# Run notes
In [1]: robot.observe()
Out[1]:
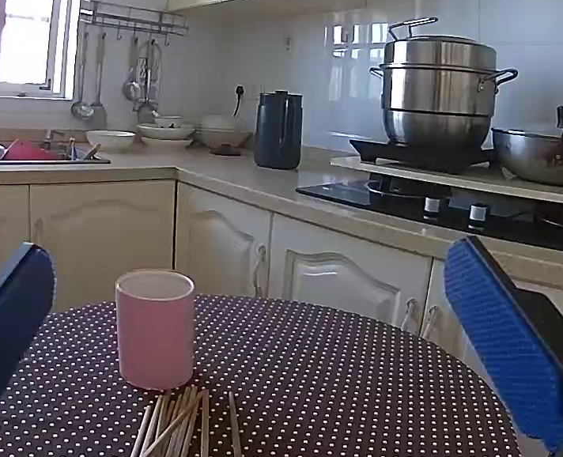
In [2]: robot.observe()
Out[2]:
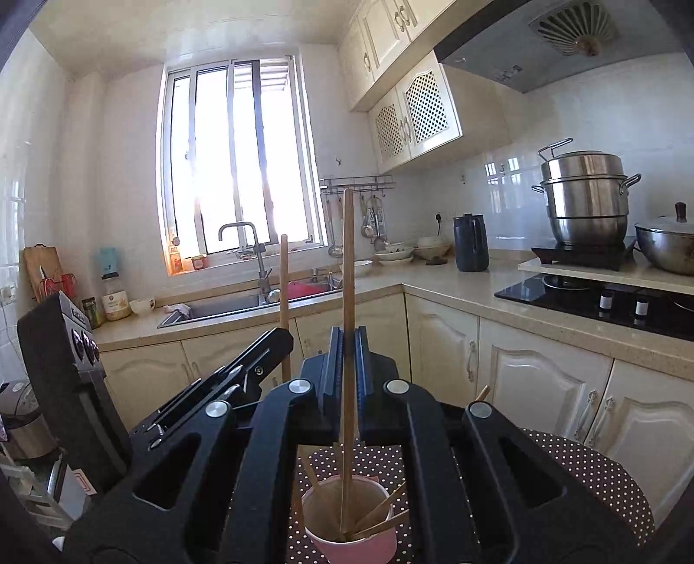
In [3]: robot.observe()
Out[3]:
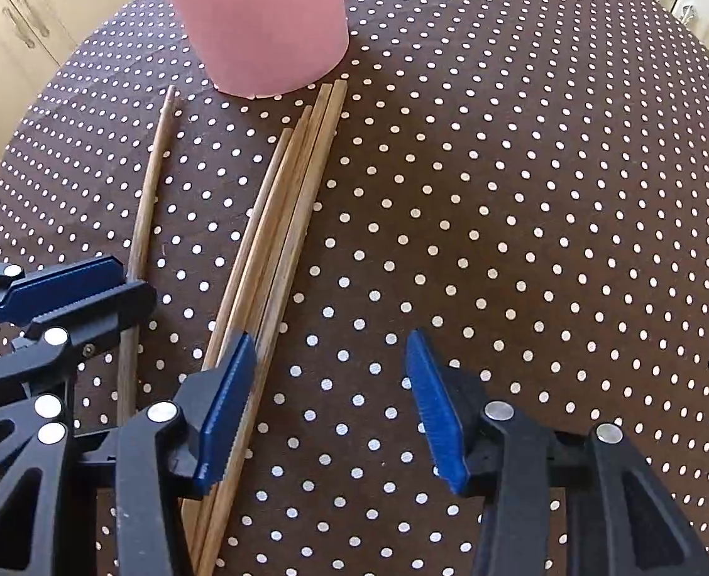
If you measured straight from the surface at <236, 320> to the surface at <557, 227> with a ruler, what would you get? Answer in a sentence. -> I get 0.129 m.
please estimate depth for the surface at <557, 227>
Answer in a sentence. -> It's about 0.138 m away.
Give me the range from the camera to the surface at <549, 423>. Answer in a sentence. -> The surface at <549, 423> sits about 0.120 m away.
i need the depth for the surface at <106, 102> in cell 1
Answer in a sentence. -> The depth is 1.741 m.
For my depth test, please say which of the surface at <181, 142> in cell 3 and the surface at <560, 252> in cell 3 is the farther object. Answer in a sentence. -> The more distant is the surface at <181, 142> in cell 3.
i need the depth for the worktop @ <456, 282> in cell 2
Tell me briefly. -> About 0.900 m.
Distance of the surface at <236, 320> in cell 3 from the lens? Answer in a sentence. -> It's 0.133 m away.
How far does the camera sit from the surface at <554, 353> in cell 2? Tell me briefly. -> Roughly 0.424 m from the viewpoint.
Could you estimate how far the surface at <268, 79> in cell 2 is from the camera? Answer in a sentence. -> The depth is 1.426 m.
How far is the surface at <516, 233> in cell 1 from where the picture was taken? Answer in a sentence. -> The surface at <516, 233> in cell 1 sits about 0.815 m away.
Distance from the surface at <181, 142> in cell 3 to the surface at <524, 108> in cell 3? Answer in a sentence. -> They're about 0.165 m apart.
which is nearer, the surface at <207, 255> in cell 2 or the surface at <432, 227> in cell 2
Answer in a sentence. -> That would be the surface at <207, 255> in cell 2.
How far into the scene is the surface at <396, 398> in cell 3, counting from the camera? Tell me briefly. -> 0.126 m from the camera.
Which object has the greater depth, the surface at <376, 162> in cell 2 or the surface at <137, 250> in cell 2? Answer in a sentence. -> The surface at <376, 162> in cell 2 is further.
